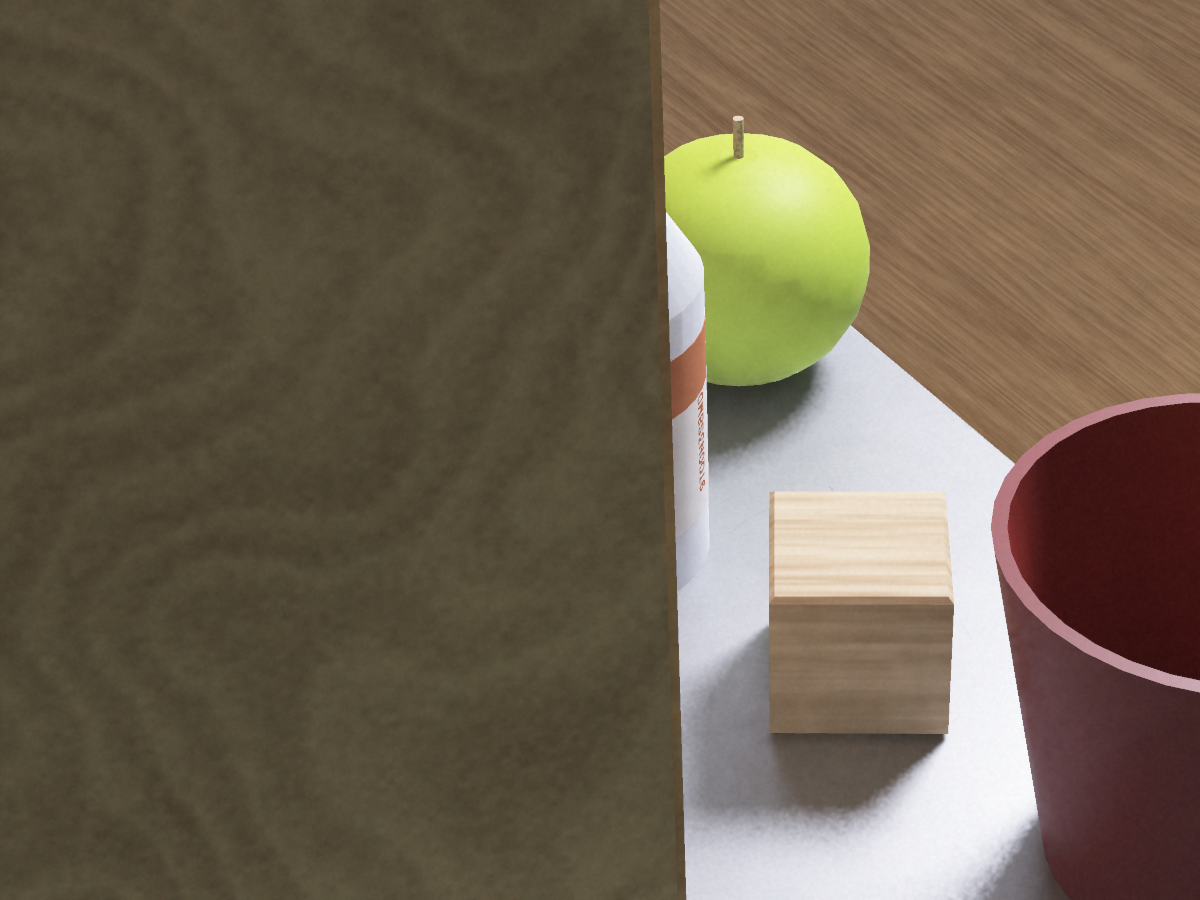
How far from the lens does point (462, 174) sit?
1.237 feet

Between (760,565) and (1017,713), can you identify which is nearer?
(1017,713)

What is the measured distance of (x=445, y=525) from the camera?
41.0cm

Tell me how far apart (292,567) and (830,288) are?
0.275 meters

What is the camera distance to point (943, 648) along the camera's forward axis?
1.865ft

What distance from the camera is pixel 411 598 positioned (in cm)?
41.6

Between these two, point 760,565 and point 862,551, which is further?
point 760,565

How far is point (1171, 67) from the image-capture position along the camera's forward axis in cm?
217.9

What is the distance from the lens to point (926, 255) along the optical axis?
1.979 metres

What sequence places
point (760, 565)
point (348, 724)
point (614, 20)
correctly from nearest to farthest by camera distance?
point (614, 20), point (348, 724), point (760, 565)

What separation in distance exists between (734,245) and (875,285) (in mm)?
1314

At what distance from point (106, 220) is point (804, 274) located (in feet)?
1.009

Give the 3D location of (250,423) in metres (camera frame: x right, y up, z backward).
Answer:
(-0.048, 0.004, -0.390)

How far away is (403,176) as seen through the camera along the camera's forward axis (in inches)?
14.75

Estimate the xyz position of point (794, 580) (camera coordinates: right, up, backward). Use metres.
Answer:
(0.039, -0.026, -0.568)

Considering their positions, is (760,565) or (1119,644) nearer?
(1119,644)

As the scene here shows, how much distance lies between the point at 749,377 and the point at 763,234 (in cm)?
3.8

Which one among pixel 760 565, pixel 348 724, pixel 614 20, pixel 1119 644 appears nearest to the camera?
pixel 614 20

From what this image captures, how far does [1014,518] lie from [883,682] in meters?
0.065

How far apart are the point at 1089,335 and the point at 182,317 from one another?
5.130 feet

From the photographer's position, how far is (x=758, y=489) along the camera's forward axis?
2.143 ft

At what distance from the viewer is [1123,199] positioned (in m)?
2.028

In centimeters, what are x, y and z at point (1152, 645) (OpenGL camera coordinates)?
(11.1, -3.9, -56.6)
